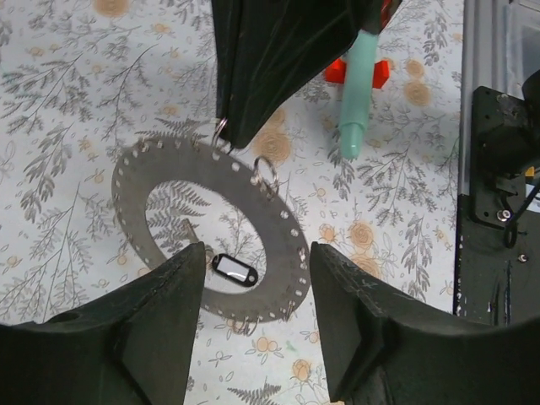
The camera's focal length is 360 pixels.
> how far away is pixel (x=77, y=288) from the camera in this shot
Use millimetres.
approximately 327 millimetres
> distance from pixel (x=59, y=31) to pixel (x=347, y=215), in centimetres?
approximately 39.2 centimetres
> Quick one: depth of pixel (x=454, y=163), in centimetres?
approximately 46.1 centimetres
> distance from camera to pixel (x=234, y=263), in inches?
approximately 14.2 inches
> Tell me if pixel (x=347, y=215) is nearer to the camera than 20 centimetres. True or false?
false
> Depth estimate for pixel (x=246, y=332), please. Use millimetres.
approximately 344 millimetres
